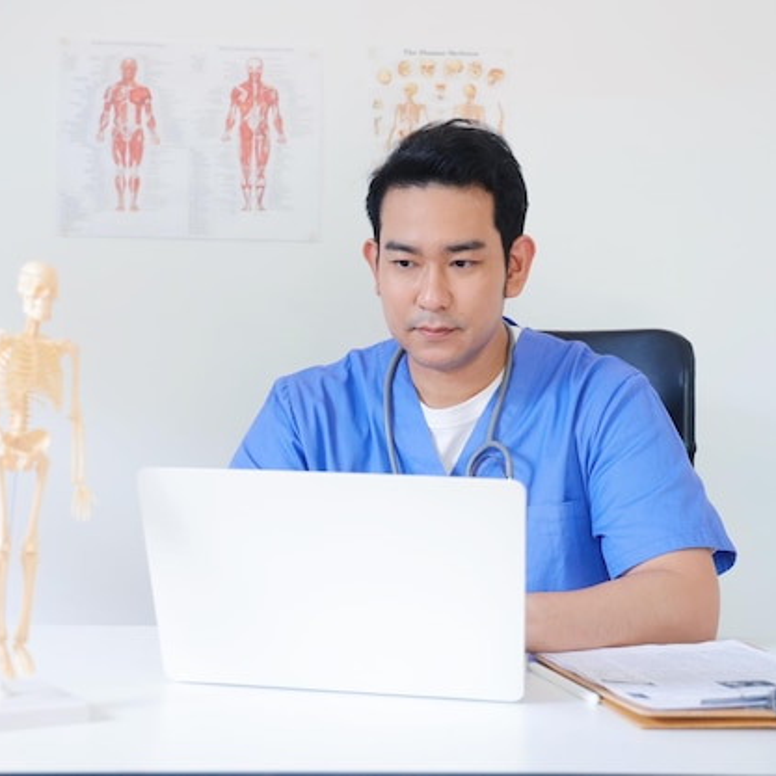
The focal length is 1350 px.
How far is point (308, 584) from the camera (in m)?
1.149
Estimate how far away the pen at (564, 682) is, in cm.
127.1
